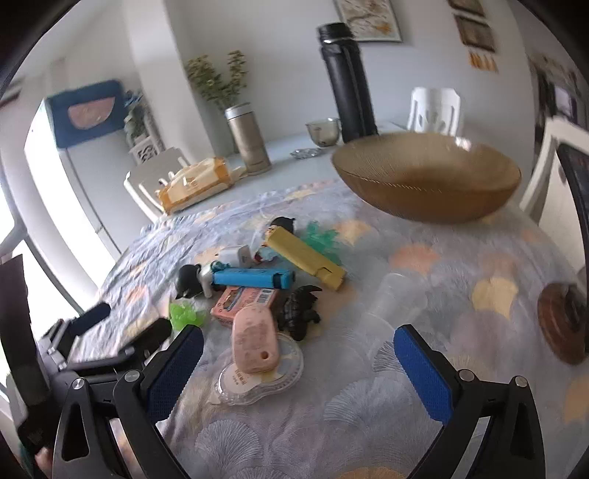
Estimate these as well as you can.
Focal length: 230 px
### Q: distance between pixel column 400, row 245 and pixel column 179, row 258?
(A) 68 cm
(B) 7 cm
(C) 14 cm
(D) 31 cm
D

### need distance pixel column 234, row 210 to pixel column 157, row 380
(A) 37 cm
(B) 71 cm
A

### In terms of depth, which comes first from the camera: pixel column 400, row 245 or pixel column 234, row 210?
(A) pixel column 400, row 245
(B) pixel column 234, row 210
A

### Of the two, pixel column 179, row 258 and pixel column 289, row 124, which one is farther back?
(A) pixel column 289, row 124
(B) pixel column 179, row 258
A

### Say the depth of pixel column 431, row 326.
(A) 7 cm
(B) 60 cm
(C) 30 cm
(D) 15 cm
D

